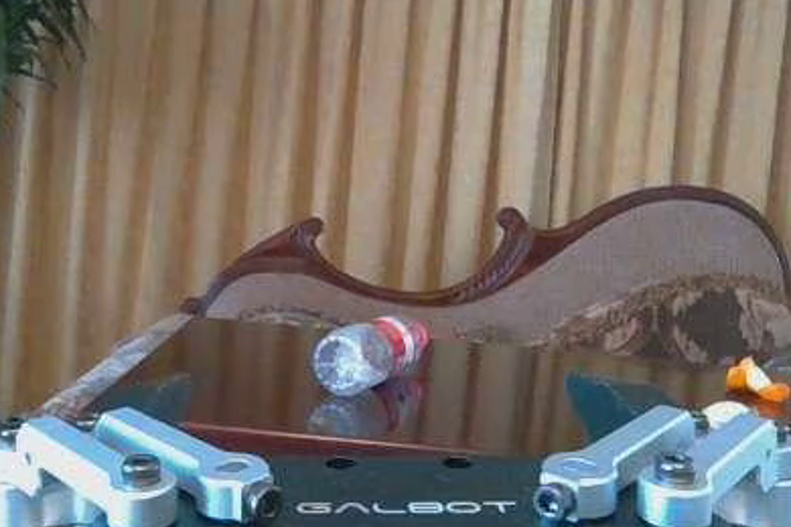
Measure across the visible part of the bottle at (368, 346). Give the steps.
True size ~ 5.9 cm
Opposite edges: (362, 325), (380, 381)
Size in pixels = sqrt((380 - 362)**2 + (381 - 325)**2) = 59 px
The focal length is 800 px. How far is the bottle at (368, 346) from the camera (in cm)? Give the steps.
Depth = focal length * true size / size in pixels = 800 * 5.9 / 59 = 80.0 cm
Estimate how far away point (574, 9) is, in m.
2.807
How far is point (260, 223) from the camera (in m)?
2.823
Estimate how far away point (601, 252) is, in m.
2.248
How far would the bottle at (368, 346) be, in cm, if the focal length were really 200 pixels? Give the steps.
Depth = focal length * true size / size in pixels = 200 * 5.9 / 59 = 20.0 cm
